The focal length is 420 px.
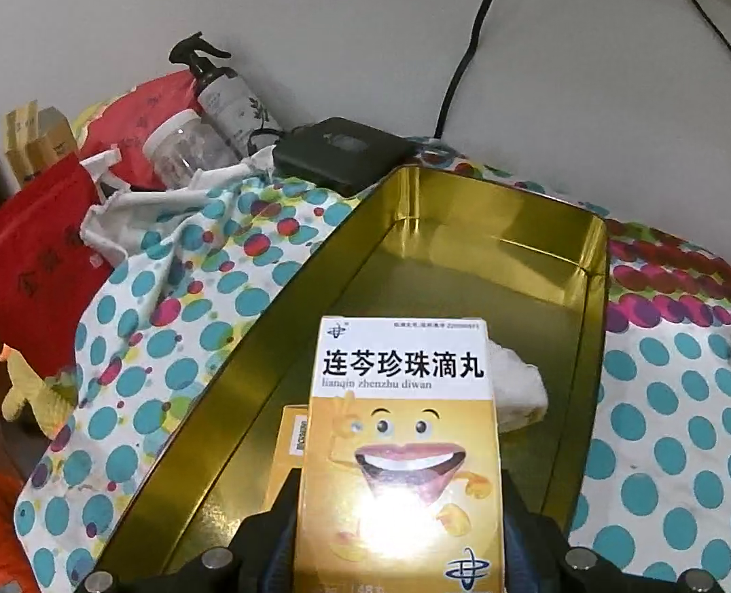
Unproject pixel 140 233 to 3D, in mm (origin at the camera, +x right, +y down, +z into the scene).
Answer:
(-214, -67, 356)

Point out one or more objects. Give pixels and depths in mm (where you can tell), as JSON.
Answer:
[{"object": "open gold tin", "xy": [473, 251], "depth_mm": 293}, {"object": "red bag", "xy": [31, 251]}, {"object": "yellow medicine box", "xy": [401, 467], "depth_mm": 99}, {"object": "jar", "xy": [187, 144], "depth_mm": 372}, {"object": "white wad", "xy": [517, 383], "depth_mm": 167}, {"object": "spray bottle", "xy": [221, 87], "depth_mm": 404}]

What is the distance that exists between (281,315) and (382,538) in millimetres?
137

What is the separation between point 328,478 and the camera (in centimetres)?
9.9

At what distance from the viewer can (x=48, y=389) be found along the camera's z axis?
0.35 m

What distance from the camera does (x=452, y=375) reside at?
4.46 inches

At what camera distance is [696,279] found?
10.78 inches

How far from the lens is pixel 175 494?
0.506 feet

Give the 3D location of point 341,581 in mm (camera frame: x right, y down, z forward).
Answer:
(-7, 67, 82)

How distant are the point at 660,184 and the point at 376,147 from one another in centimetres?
26.9

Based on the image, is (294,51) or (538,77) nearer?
(538,77)

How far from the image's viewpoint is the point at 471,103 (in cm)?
35.9

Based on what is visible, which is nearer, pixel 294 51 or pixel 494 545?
pixel 494 545

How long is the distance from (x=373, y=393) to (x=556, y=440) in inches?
5.11

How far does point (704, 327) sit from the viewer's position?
0.24 metres

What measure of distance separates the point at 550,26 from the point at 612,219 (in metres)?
0.18

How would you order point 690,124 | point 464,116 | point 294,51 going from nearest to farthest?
point 690,124, point 464,116, point 294,51

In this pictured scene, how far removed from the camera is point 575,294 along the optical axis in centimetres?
26.0
